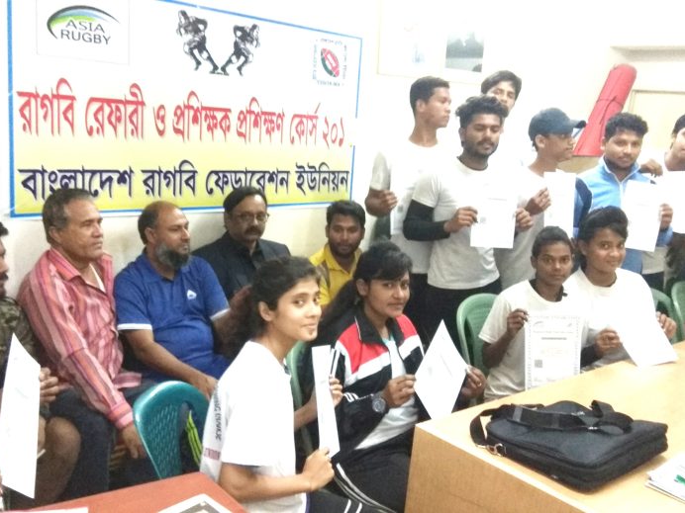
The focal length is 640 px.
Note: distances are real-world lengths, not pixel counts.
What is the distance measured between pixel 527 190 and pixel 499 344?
1011mm

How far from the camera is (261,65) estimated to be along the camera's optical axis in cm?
326

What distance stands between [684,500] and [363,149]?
2720 millimetres

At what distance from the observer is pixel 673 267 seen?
156 inches

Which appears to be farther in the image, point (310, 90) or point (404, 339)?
point (310, 90)

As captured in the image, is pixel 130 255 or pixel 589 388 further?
pixel 130 255

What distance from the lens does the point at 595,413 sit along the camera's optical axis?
5.81ft

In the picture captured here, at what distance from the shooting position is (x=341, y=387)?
6.48 feet

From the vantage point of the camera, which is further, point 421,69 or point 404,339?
point 421,69

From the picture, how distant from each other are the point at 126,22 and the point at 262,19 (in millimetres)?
723

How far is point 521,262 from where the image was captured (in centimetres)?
334

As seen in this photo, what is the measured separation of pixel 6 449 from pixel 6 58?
65.4 inches

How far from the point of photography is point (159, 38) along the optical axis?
9.43 feet

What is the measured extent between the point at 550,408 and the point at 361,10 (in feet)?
8.66

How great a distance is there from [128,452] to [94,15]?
175 centimetres

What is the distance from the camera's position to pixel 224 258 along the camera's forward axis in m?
3.07

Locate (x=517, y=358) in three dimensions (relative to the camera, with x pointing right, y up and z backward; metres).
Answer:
(0.70, -0.41, -2.55)

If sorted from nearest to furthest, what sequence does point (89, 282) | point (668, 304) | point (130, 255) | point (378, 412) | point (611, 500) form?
point (611, 500) → point (378, 412) → point (89, 282) → point (130, 255) → point (668, 304)

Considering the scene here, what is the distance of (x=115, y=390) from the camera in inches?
90.9

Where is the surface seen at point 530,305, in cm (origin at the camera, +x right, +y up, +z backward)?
(74, -20, -253)

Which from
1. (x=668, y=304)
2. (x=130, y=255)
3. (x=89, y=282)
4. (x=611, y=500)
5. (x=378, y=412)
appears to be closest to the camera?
(x=611, y=500)

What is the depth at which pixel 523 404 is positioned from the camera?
202 cm

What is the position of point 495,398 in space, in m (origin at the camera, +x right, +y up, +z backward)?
(0.61, -0.57, -2.54)
